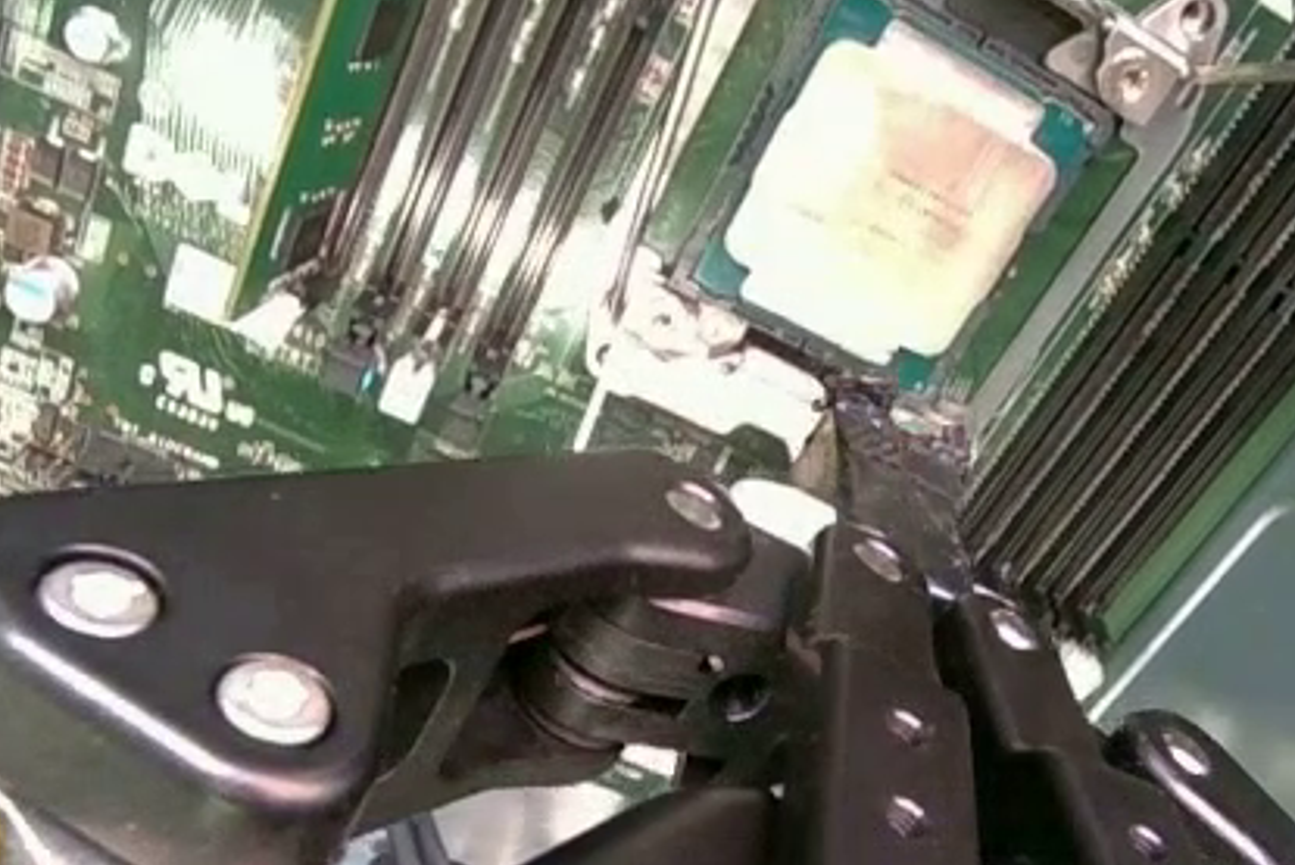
With x increasing rightward, is the step dx from the cpu to the image centre positive?
Answer:
No
After a top-bottom mirror of this image, would the cpu sit in the left or right half?
Answer:
Right
